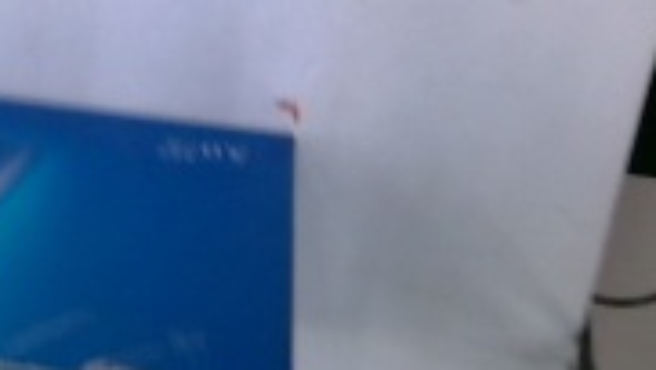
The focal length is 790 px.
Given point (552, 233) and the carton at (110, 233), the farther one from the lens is point (552, 233).
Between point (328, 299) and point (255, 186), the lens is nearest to point (255, 186).
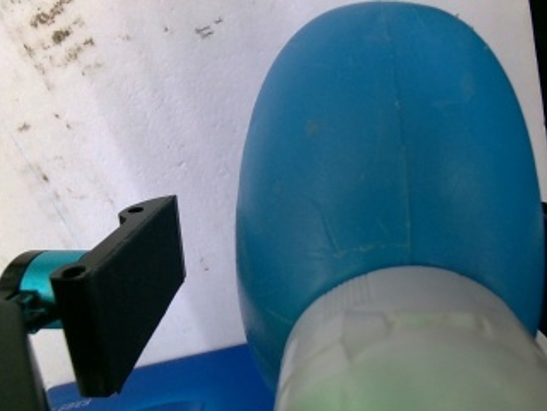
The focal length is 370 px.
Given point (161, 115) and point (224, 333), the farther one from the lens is point (224, 333).
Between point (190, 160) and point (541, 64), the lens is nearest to point (190, 160).
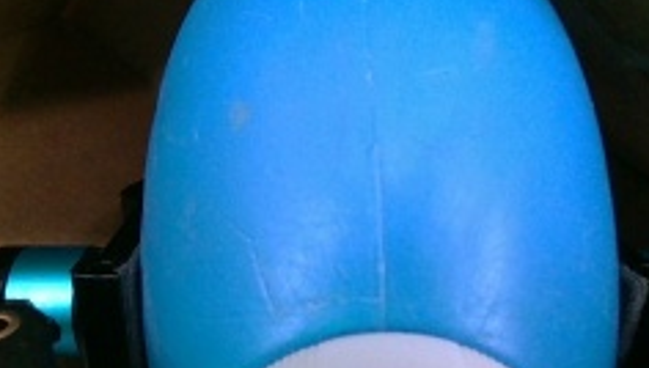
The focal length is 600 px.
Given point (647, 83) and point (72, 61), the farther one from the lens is point (72, 61).
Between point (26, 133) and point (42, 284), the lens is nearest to point (42, 284).
